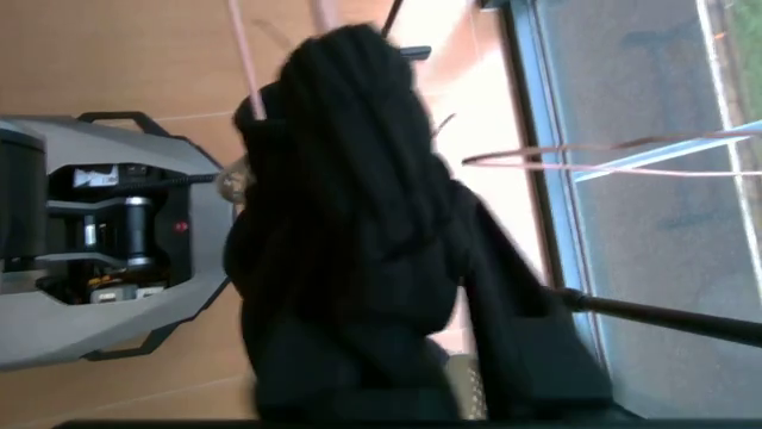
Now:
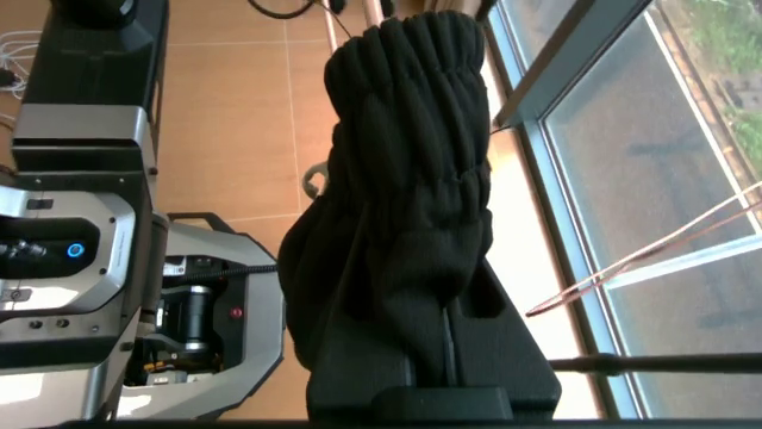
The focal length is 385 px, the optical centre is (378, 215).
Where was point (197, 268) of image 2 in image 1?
[130, 178]
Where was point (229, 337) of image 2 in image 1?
[175, 253]
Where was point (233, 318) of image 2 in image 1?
[178, 233]
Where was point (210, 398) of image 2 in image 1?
[162, 313]
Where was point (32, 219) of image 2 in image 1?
out of view
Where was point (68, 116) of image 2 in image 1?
out of view
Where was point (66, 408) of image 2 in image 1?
out of view
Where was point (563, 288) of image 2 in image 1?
[533, 192]
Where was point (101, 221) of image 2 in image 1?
out of view
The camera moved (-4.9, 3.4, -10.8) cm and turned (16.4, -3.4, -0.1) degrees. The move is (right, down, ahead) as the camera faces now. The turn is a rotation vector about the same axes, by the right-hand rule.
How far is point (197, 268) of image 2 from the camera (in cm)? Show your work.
In image 1: (130, 178)
Lens distortion: small
With the camera's turn undone = (130, 178) rotated by (-16.4, 3.4, 0.1) degrees = (158, 288)
Shift in x = 158 - 197 = -39 px
Pixels from centre = 158 - 378 = -220 px
Depth = (focal length · move right - pixels from centre · move ahead) / shift = (385 · (-4.9) - (-220) · (-10.8)) / (-39) = (-1886.5 - 2376) / (-39) = -4262.5 / (-39) = 109.3 cm
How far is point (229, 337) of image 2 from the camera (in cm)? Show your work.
In image 1: (175, 253)
Lens distortion: small
With the camera's turn undone = (175, 253) rotated by (-16.4, 3.4, 0.1) degrees = (190, 367)
Shift in x = 190 - 229 = -39 px
Pixels from centre = 190 - 378 = -188 px
Depth = (focal length · move right - pixels from centre · move ahead) / shift = (385 · (-4.9) - (-188) · (-10.8)) / (-39) = (-1886.5 - 2030.4) / (-39) = -3916.9 / (-39) = 100.4 cm
